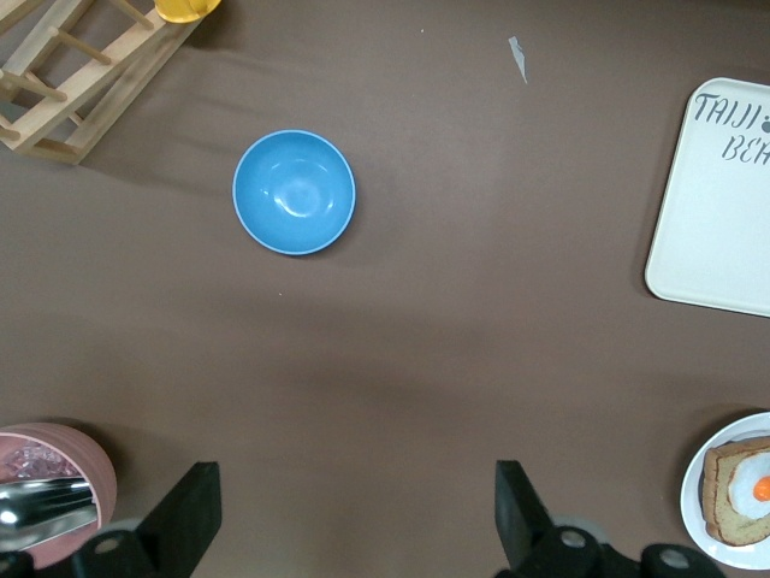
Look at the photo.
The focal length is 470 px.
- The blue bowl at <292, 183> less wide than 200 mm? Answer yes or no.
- Yes.
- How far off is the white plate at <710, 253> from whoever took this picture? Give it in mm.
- 578 mm.
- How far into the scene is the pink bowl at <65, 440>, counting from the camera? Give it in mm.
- 541 mm.
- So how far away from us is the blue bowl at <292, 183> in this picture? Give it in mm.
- 547 mm.
